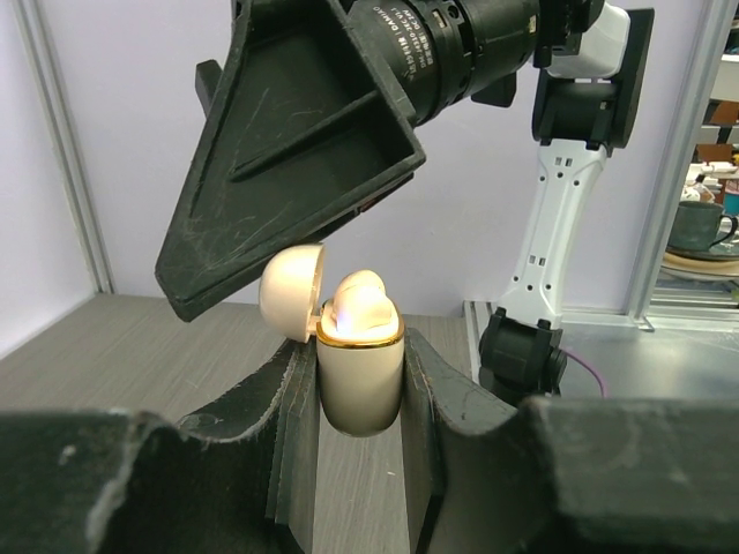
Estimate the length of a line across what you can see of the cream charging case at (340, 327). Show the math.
True span ~ 5.1 cm
Opposite edges: (290, 248), (395, 415)
Span in pixels = sqrt((395 - 290)**2 + (415 - 248)**2) = 197 px
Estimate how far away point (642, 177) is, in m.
0.71
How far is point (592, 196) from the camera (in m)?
0.73
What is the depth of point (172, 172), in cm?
79.9
